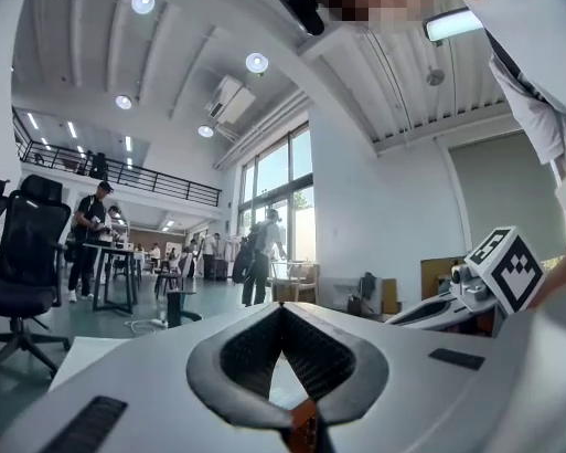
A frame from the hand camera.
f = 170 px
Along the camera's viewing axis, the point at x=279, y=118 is 494 centimetres out.
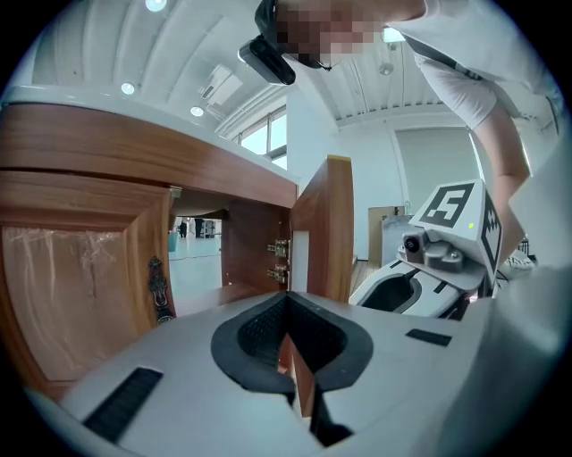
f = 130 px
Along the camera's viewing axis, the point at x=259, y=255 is 45 centimetres out.
